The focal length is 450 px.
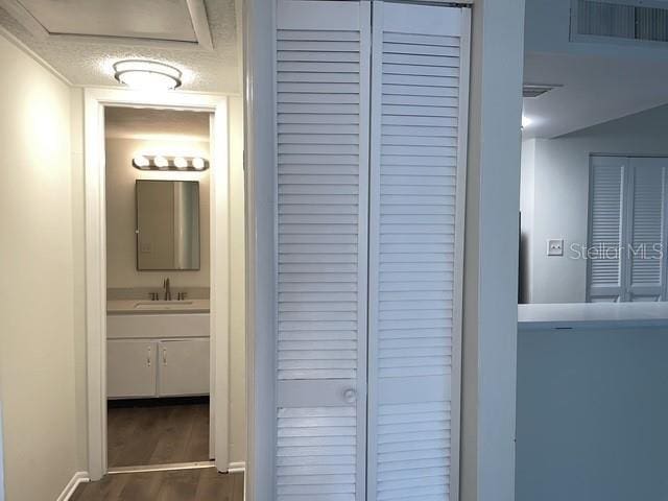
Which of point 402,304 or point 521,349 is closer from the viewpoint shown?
point 402,304

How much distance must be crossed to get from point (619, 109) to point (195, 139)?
10.1 feet

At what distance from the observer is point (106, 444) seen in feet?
9.16

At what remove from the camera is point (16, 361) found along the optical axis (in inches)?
74.5

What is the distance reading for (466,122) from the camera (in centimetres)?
128

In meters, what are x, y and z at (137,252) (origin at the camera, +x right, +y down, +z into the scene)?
(-1.64, 0.01, 3.73)

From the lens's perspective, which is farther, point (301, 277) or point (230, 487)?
point (230, 487)

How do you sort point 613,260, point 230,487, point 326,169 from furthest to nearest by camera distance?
point 613,260 > point 230,487 > point 326,169

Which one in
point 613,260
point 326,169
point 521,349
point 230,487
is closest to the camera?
point 326,169

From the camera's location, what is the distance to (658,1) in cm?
191

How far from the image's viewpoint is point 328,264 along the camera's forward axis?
1269 mm

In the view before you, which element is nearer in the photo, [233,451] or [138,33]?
[138,33]

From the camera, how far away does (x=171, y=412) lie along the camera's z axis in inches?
138

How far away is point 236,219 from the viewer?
2646 millimetres

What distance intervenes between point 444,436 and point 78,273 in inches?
84.8

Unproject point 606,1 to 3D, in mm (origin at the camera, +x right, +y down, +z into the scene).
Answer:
(1139, -1039, 1867)

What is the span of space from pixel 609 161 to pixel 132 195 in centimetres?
393

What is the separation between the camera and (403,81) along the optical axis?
49.6 inches

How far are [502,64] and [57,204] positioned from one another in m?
2.18

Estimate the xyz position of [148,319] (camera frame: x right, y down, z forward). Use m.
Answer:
(-1.39, 0.52, 3.35)

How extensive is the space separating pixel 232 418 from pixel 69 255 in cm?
131

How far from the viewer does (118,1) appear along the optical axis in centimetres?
156

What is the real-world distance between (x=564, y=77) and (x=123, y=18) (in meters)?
1.95
